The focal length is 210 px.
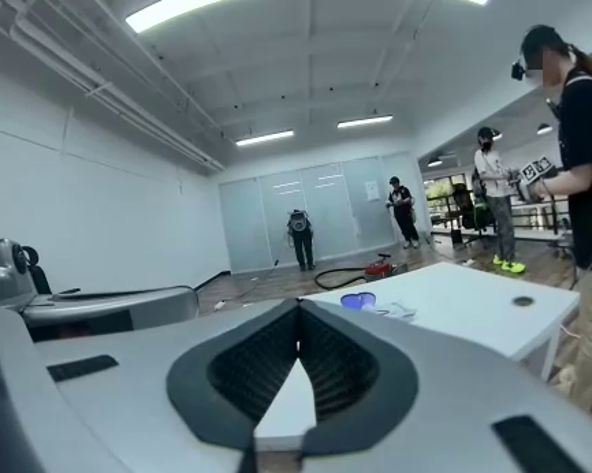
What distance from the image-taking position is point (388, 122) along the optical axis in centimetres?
472.1

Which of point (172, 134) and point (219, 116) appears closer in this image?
point (172, 134)

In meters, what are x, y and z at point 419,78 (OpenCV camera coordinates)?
(2.731, -3.344, 3.275)

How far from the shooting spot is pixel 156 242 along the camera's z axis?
298.3cm

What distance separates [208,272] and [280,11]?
478.8 centimetres

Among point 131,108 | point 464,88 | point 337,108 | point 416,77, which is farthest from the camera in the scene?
point 337,108

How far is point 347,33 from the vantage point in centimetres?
217.7

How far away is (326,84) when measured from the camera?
3471 millimetres

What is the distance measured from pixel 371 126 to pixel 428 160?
6.181 feet

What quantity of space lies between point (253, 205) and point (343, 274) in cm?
282.9

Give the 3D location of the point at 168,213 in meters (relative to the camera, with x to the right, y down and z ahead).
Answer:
(-2.270, -0.343, 3.345)

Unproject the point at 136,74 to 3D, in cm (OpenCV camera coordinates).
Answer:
(-215.9, -203.7, 179.3)

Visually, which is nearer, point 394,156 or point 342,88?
point 342,88

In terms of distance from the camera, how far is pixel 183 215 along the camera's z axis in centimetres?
376.9

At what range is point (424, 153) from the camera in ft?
14.359

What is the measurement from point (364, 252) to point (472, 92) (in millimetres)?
4031

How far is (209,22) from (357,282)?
4.108m

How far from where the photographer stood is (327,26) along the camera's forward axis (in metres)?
2.027

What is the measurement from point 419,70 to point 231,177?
5.063 meters

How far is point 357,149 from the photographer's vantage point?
190.35 inches

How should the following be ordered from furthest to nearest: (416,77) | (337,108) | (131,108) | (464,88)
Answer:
(337,108) > (416,77) > (464,88) > (131,108)

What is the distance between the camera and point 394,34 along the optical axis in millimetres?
2162

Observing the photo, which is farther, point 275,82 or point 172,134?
point 275,82
